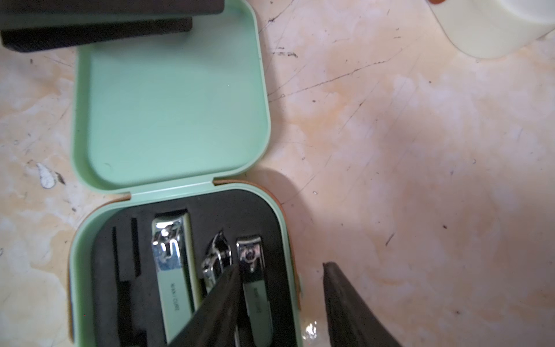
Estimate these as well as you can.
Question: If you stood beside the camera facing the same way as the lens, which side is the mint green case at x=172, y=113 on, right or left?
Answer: left

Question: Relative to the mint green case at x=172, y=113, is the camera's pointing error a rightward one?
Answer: yes

